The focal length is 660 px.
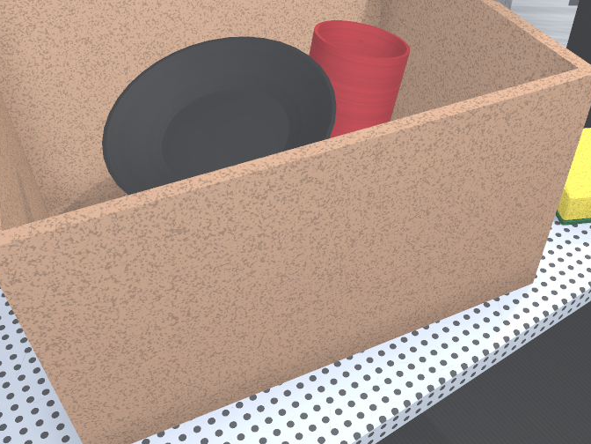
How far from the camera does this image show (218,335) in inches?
17.93

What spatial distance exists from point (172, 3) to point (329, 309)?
314mm

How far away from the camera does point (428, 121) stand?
406 mm

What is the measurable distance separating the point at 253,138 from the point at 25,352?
268 millimetres

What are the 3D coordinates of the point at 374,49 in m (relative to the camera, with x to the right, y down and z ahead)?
(0.073, -0.160, 0.605)

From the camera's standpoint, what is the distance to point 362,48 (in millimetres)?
609

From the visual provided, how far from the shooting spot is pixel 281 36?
0.662 m

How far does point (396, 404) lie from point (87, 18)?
415mm

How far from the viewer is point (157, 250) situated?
38.3cm

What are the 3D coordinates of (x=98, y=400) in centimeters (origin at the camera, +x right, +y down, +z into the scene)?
(-13.2, 12.0, 44.8)

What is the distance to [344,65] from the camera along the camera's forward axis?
0.537 m

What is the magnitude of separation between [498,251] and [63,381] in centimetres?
34.1

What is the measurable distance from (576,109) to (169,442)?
0.384 meters

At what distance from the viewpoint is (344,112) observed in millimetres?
558

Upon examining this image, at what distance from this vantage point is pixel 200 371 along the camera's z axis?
473mm

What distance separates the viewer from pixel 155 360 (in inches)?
17.54

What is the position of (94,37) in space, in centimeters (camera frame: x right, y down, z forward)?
(-17.7, -16.3, 58.9)
